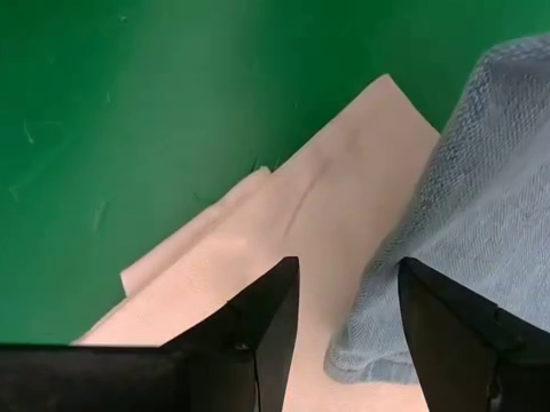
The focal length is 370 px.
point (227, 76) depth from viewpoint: 0.180 m
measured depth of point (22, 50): 0.169 m
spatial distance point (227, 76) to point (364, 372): 0.149 m
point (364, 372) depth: 0.155 m
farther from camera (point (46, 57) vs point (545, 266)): point (46, 57)
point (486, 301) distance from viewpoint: 0.071 m
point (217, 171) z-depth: 0.176 m
